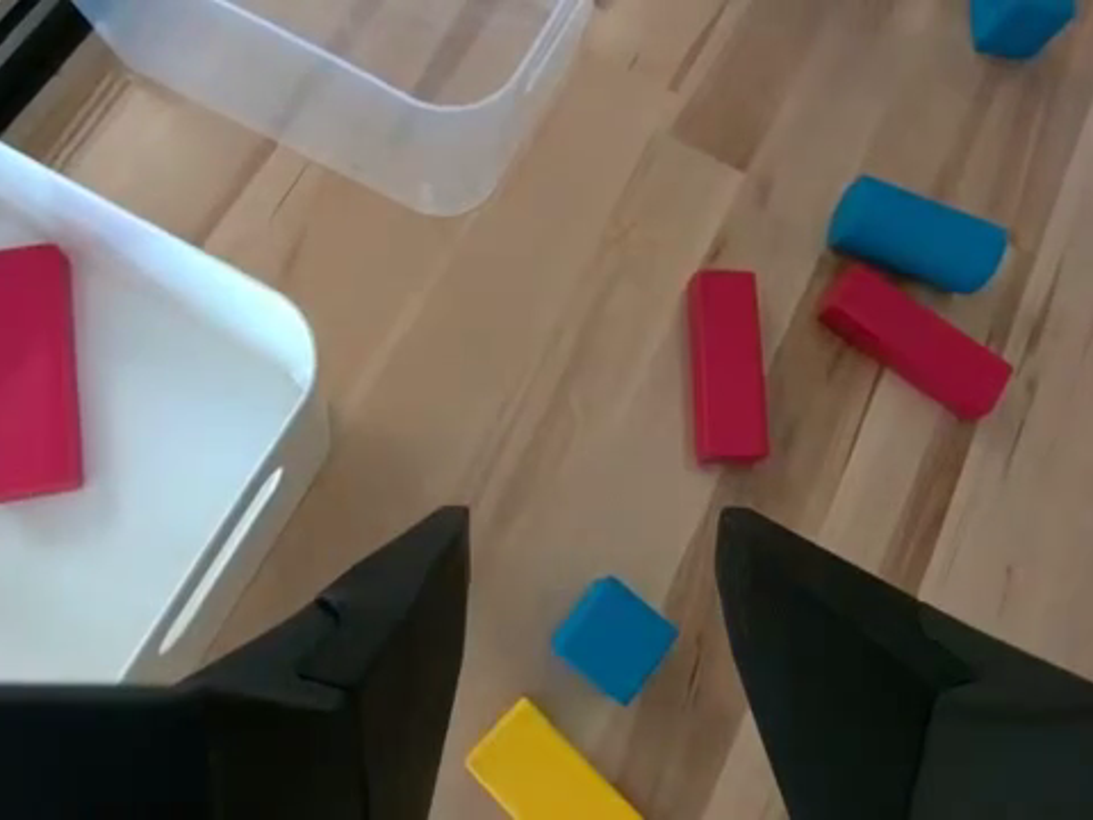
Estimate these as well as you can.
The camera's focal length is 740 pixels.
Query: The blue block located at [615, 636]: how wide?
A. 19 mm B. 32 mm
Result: B. 32 mm
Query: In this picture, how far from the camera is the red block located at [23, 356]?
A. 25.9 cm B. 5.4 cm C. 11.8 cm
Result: A. 25.9 cm
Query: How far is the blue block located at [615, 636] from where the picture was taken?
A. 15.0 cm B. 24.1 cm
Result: B. 24.1 cm
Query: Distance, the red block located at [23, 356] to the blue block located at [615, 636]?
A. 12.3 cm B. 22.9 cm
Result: B. 22.9 cm
